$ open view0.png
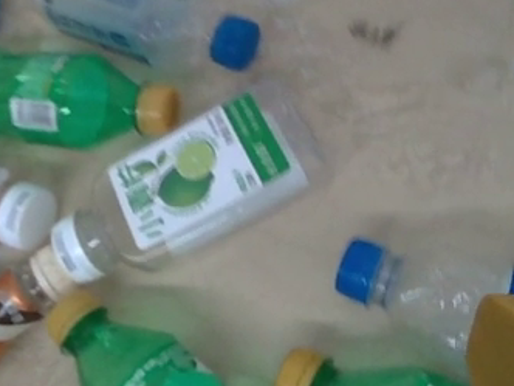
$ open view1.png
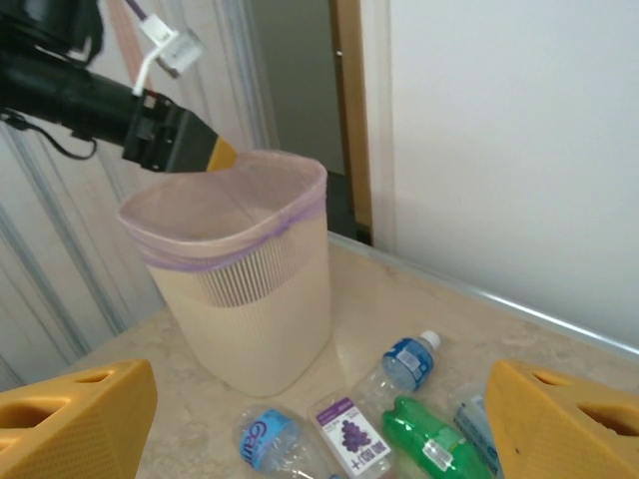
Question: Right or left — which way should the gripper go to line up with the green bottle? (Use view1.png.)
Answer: Right.

